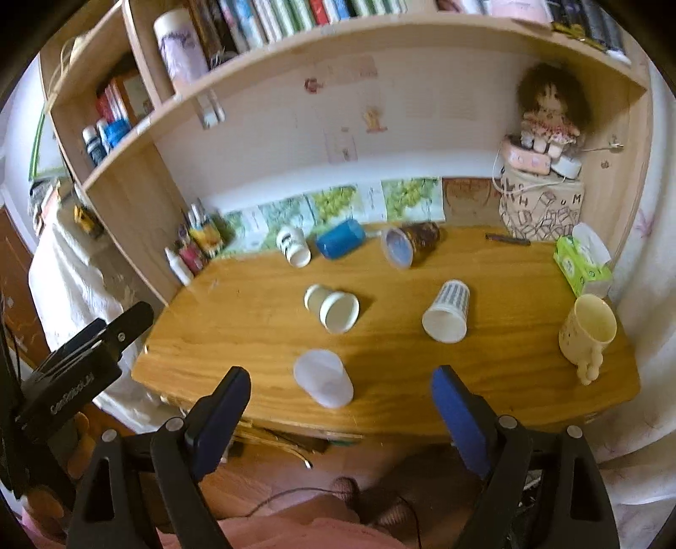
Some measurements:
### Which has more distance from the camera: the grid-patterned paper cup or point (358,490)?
Out of point (358,490) and the grid-patterned paper cup, the one further from the camera is point (358,490).

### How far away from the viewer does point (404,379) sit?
The camera is separated from point (404,379) by 37.6 cm.

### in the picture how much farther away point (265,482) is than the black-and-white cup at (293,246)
The additional distance from the camera to point (265,482), beyond the black-and-white cup at (293,246), is 32.6 cm.

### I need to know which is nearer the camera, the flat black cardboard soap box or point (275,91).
No flat black cardboard soap box in view, so I can't say.

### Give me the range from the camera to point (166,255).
The camera is separated from point (166,255) by 66.3 cm.

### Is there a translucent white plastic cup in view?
yes

